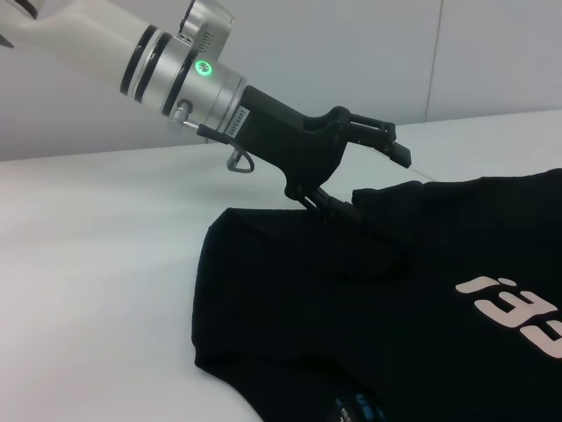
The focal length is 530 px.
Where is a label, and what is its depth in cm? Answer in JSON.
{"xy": [237, 122], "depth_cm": 43.5}
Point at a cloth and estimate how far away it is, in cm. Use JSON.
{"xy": [413, 314], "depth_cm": 37.4}
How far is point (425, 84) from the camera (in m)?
0.894
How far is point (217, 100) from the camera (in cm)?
42.1
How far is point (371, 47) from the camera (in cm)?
82.5
